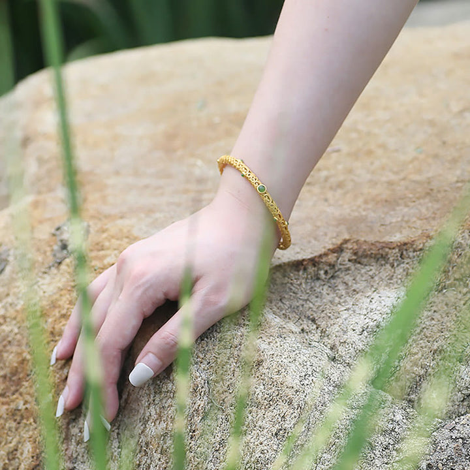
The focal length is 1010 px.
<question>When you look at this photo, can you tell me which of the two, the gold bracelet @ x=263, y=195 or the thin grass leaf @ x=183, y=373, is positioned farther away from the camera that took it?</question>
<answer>The gold bracelet.</answer>
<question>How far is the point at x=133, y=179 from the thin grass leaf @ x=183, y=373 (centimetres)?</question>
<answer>35.4 cm.</answer>
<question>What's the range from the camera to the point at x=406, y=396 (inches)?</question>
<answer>23.0 in.</answer>
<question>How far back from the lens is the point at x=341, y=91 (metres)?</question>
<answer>0.573 m.</answer>
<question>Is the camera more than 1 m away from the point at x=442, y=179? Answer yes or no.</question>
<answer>No.</answer>
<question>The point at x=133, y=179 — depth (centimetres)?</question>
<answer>78.3 cm.</answer>
